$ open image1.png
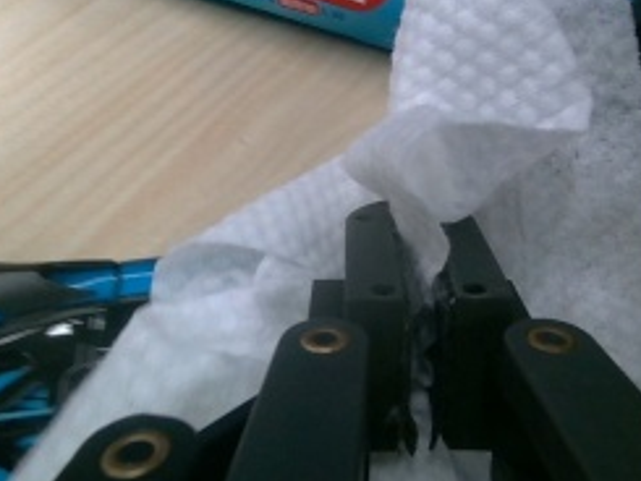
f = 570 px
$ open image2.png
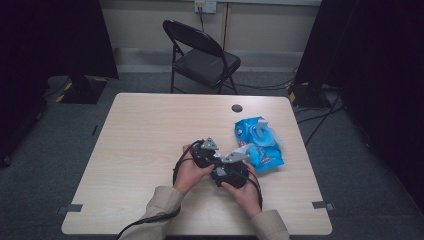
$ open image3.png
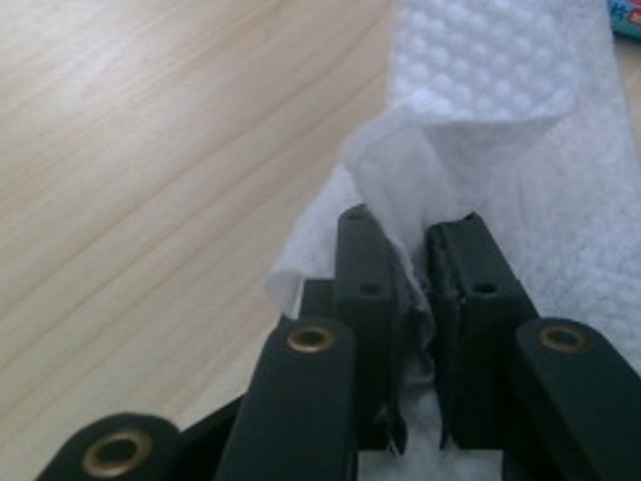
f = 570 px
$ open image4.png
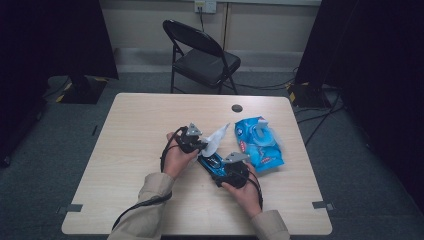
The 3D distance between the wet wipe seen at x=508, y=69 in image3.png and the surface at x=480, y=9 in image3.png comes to 1.1 cm.
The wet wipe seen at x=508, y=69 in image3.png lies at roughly 9.1 cm from the camera.
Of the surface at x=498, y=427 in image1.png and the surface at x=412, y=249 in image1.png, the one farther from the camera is the surface at x=412, y=249 in image1.png.
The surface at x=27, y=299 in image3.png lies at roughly 15.2 cm from the camera.
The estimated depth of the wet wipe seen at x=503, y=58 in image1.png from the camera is 9.1 cm.
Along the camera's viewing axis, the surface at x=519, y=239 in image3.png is 9.4 cm out.
